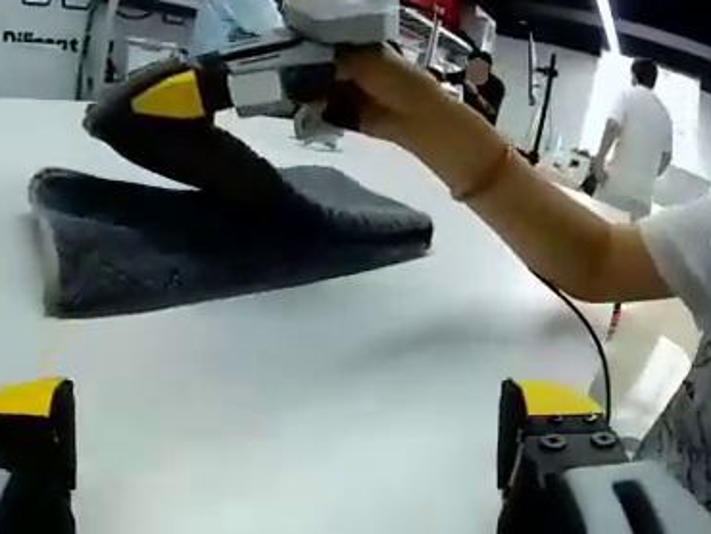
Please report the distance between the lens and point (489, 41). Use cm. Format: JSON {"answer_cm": 468.5}
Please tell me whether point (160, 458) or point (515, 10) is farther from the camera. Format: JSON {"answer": "point (515, 10)"}
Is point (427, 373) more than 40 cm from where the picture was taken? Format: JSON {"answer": false}
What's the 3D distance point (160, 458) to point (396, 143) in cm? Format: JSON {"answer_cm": 25.7}
